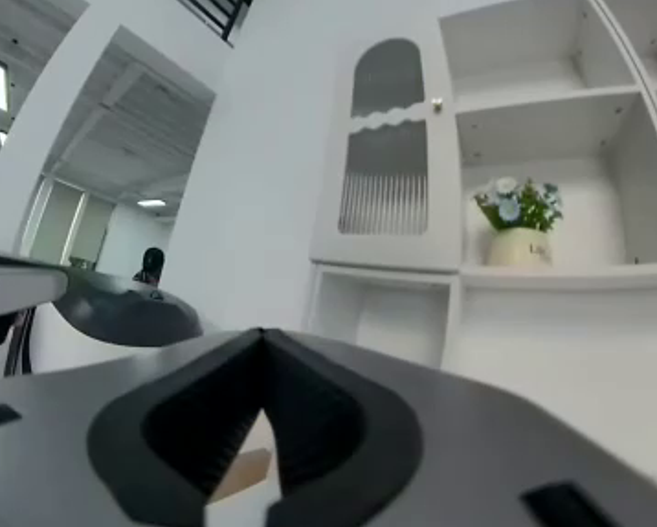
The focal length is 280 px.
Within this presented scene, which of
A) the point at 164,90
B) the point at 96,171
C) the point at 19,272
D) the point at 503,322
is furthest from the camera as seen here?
the point at 96,171

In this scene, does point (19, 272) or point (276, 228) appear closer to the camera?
point (19, 272)

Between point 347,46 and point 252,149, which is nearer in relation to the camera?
point 347,46

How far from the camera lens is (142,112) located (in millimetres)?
2054

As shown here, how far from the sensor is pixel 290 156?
104.8 cm

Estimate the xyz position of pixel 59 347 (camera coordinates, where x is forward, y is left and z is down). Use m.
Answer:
(0.503, 0.644, 0.259)

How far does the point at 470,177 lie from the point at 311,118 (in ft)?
2.233

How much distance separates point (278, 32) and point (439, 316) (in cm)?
178.0

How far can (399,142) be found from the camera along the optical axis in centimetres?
54.7

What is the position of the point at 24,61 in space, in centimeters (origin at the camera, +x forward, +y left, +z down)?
(108.5, 270.2, -167.5)

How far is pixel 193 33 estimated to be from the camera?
1271mm

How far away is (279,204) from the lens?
3.364ft

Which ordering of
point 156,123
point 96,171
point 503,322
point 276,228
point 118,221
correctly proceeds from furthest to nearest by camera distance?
point 118,221 → point 96,171 → point 156,123 → point 276,228 → point 503,322

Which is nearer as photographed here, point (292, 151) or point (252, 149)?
point (292, 151)

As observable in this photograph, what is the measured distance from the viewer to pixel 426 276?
0.501 m

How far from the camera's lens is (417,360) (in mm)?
714

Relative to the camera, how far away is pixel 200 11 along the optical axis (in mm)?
1443

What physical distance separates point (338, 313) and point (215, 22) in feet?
7.855

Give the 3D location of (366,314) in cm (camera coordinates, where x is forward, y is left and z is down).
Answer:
(80.0, -10.5, 14.3)

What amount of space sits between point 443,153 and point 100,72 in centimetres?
264.5

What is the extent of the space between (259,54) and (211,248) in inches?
50.18

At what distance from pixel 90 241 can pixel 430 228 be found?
22.130 feet

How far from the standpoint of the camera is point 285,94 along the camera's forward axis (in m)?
1.149
